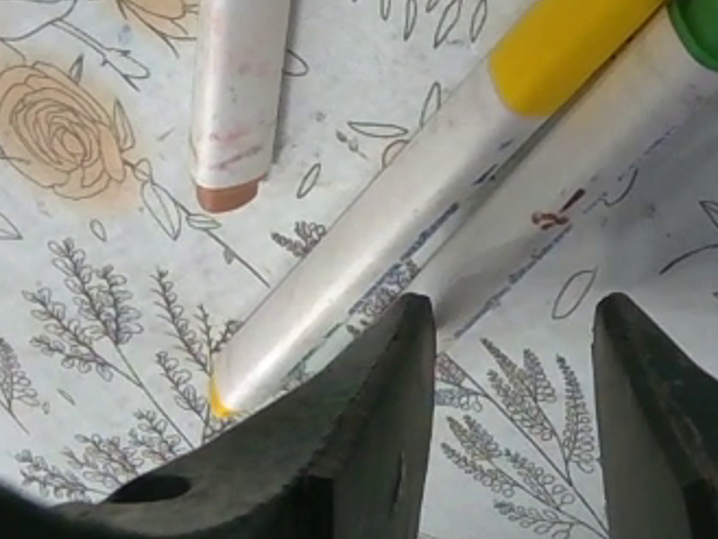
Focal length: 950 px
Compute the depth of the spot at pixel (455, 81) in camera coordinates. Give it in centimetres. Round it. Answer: 14 centimetres
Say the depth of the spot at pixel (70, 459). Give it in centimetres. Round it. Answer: 23 centimetres
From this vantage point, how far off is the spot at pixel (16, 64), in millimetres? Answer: 167 millimetres
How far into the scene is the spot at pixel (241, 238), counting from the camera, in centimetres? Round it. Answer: 17 centimetres
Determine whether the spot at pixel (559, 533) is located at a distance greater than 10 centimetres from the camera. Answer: yep
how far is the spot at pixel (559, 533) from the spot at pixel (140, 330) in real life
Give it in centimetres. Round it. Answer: 9 centimetres
